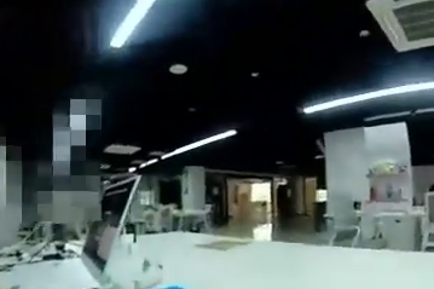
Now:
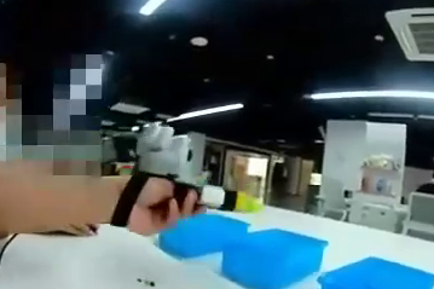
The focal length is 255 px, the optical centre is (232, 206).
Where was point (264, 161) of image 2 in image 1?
[266, 185]
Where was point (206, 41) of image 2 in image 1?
[185, 68]
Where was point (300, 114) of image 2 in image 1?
[295, 130]
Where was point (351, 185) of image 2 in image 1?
[359, 196]
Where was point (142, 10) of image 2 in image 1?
[113, 42]
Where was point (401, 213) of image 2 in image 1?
[418, 217]
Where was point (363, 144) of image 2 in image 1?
[364, 152]
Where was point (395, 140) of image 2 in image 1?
[397, 141]
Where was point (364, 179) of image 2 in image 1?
[372, 188]
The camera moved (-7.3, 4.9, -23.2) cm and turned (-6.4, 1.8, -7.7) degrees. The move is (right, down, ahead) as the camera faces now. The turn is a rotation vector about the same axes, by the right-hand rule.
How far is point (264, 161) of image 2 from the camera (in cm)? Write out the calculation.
In image 1: (266, 185)
Lens distortion: small
Without the rotation = (266, 185) rotated by (6.4, -1.8, 7.7) degrees = (263, 160)
Disparity in x = 263 - 264 = -1 px, too small to triangulate
Depth by eye ≈ 457.7 cm
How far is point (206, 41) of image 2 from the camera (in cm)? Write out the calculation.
In image 1: (185, 68)
Lens distortion: too large to triangulate
Depth by eye ≈ 280.5 cm
